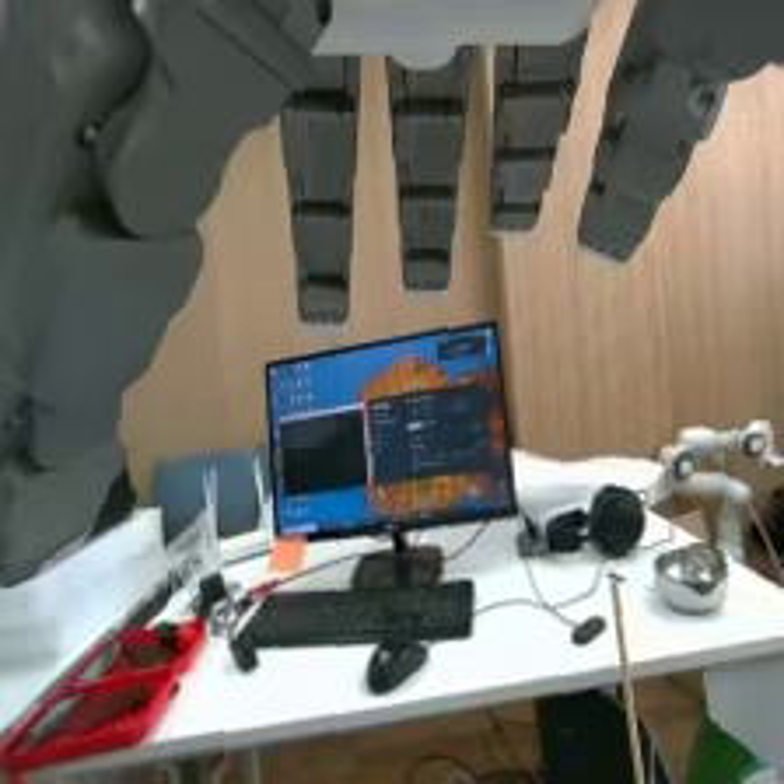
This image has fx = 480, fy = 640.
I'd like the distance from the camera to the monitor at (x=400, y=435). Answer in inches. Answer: 42.3 in.
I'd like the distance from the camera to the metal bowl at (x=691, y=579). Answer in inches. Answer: 30.2 in.
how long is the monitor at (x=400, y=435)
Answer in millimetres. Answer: 535 mm.
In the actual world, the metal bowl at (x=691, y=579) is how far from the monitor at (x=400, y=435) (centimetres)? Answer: 57.9 cm.
